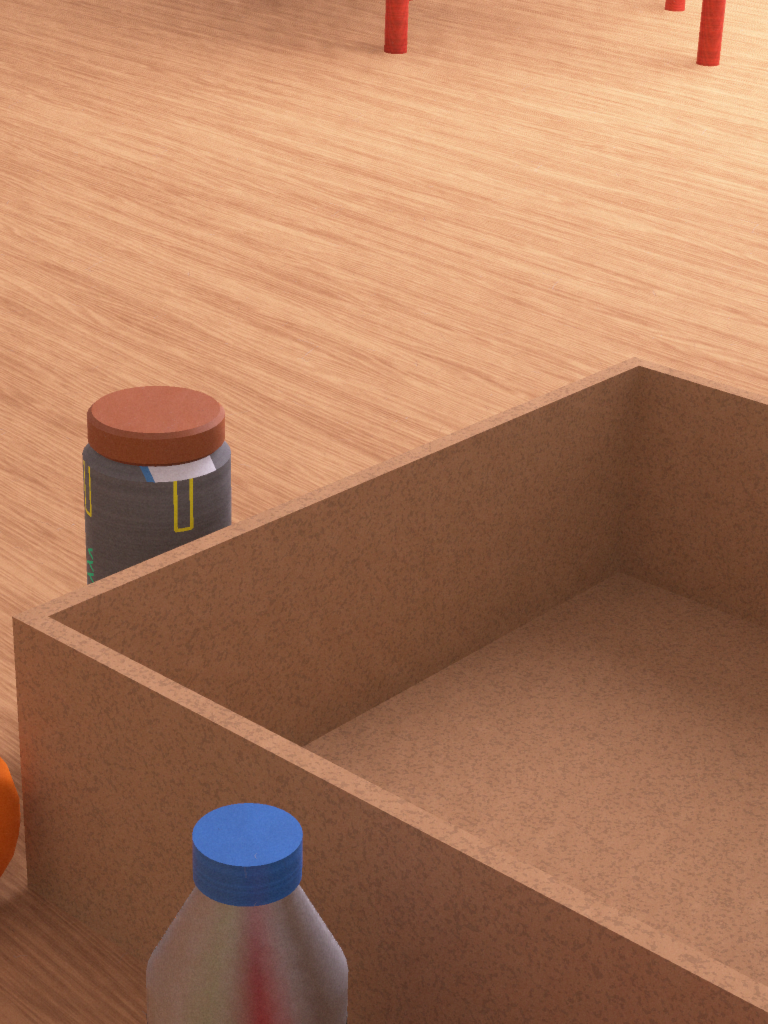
Which is nearer to the camera, would you say: the point at 524,957 or the point at 122,278?
point at 524,957

Distance from camera to the point at 371,967: does it exceed 40 cm?
yes

Let me know the depth of the point at 626,369. Measure in cm. Number only.
94.4

I'd like the distance from the camera to the point at 669,258. Measure in cm. Number only.
153.4

How far is the point at 655,15 from me, looking through this camera (cm)? Number only.
257.7

Camera distance of the point at 15,632 (cm)? Number only.
68.7

Straight-line distance, the point at 371,967 to the point at 626,369 (cm)? Number only.
42.2

